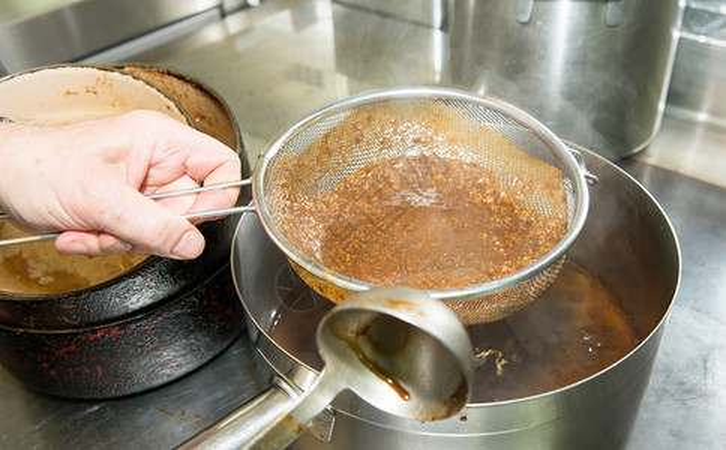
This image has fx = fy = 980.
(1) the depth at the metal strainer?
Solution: approximately 75.3 centimetres
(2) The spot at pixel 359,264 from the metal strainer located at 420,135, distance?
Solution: approximately 13.6 centimetres
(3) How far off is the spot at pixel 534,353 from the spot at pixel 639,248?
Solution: approximately 10.4 centimetres
